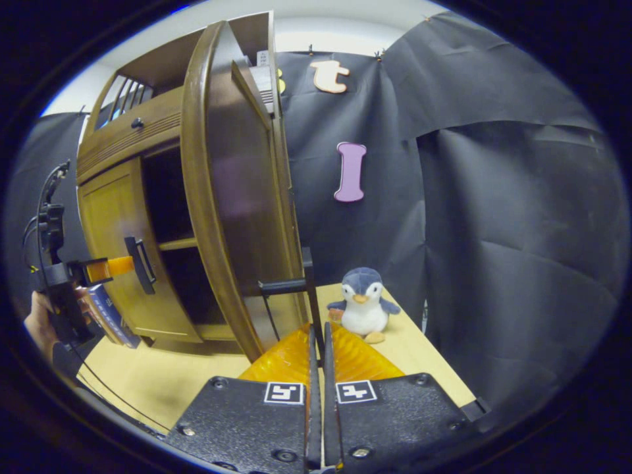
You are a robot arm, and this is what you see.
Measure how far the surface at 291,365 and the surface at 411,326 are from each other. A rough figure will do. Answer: Roughly 57 cm.
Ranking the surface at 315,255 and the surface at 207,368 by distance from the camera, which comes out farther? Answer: The surface at 315,255 sits farther back.
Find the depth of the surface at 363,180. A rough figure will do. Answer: 96 cm, roughly.
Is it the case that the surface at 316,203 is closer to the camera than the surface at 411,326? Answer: no
